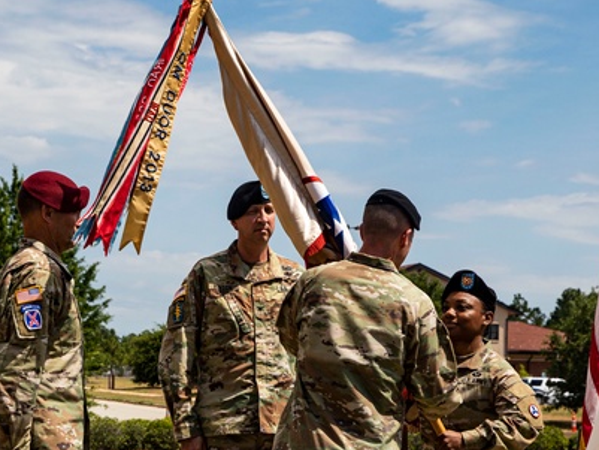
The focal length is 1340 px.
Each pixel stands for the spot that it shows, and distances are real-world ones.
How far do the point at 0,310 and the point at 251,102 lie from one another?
2.23 m

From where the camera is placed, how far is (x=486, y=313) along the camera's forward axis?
6031mm

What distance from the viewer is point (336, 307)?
5.31 m

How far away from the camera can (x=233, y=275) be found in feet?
21.0

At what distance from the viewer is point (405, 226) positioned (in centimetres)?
548

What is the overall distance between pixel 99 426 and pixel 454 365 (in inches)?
1006

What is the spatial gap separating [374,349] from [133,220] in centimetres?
198

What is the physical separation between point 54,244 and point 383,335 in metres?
1.47

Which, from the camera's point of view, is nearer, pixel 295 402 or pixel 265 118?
pixel 295 402

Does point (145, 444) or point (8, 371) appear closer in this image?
point (8, 371)

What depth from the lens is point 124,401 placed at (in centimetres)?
6212

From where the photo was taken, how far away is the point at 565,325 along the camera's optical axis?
1980 inches

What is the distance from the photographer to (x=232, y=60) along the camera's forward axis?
720 centimetres

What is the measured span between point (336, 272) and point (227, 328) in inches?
41.2

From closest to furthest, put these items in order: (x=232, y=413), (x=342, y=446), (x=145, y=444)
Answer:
(x=342, y=446) < (x=232, y=413) < (x=145, y=444)

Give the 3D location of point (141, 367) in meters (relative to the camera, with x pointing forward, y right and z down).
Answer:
(42.07, -5.01, 4.48)

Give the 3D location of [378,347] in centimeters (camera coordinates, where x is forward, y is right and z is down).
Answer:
(530, 31, 48)

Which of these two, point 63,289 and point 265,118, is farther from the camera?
point 265,118

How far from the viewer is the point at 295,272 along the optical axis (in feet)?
21.8

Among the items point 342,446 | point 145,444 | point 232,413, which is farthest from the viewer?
point 145,444

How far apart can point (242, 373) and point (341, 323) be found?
41.5 inches

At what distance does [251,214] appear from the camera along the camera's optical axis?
253 inches

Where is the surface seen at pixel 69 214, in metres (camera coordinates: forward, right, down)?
(5.67, -0.98, -0.05)
